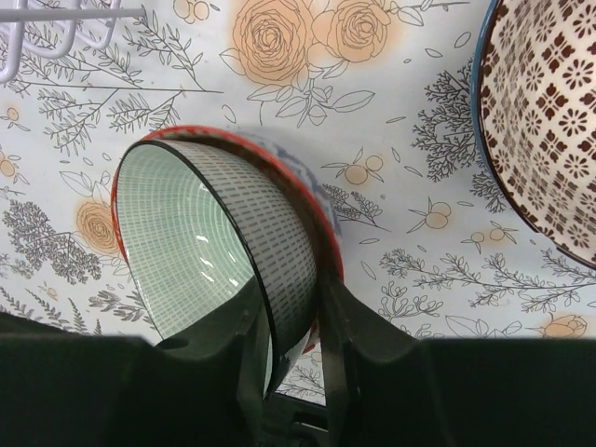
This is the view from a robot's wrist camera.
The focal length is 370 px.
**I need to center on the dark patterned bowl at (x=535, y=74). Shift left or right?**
Right

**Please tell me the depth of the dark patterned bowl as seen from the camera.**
128mm

